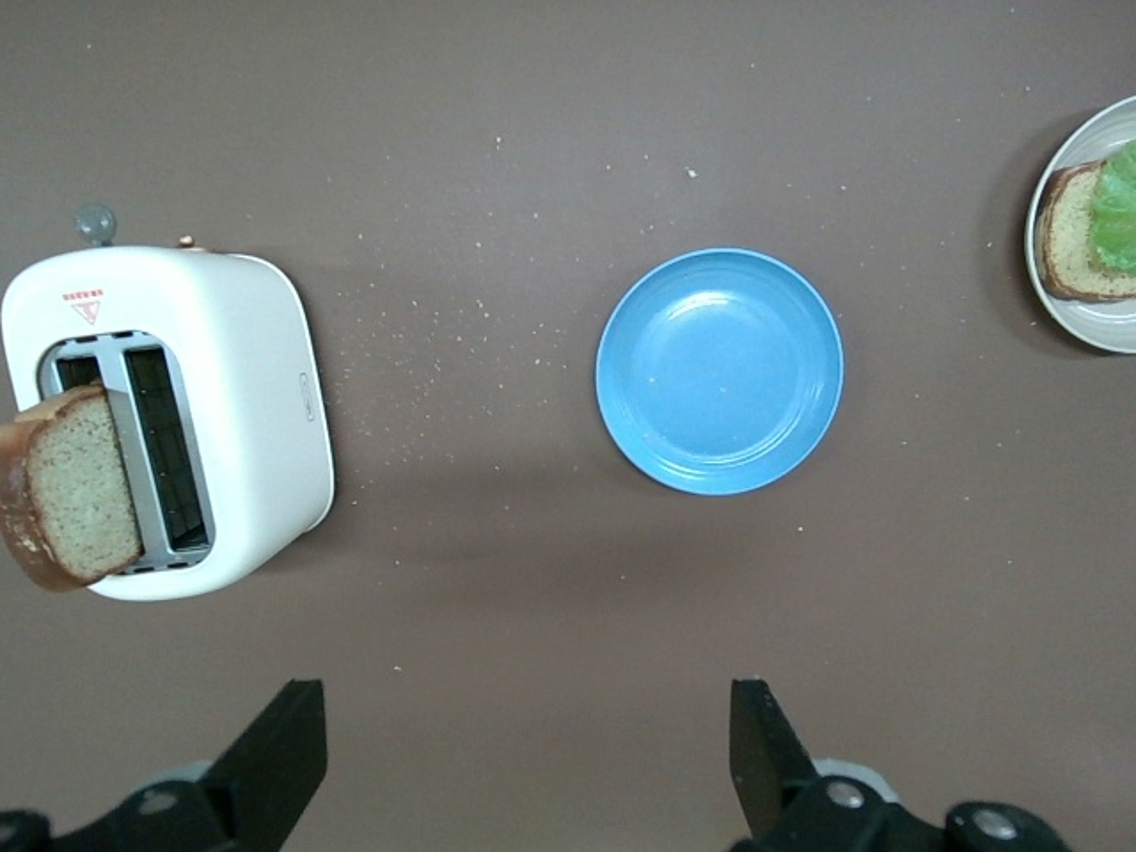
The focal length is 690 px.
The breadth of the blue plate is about 20 cm.
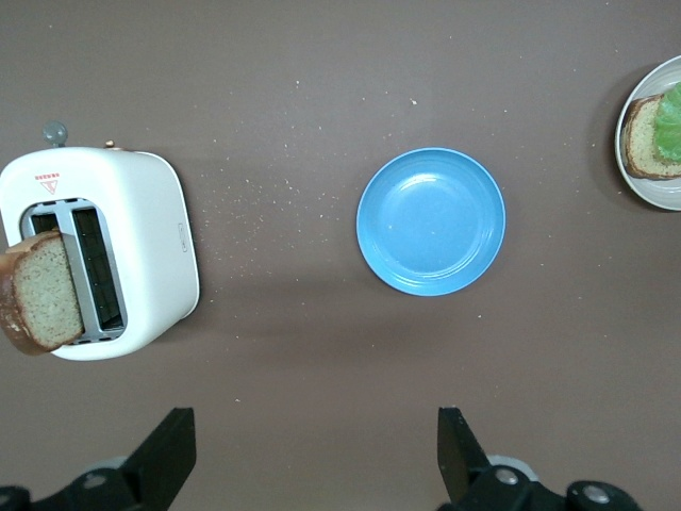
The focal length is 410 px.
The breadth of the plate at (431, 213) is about 20 cm.
